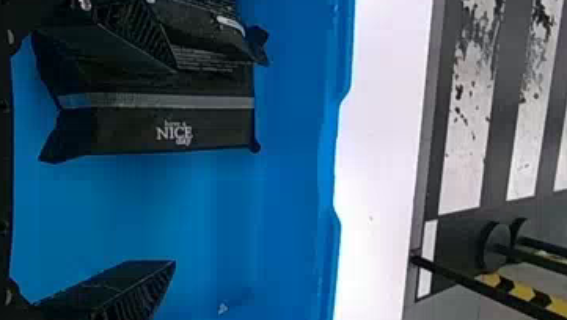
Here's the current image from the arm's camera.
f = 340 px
> Point [514, 207] — depth?
It's about 2.17 metres away.
> Depth to point [368, 253], please.
That's 0.36 metres.
> What's the z-distance of point [44, 61] from the camera?
It's 0.19 metres away.
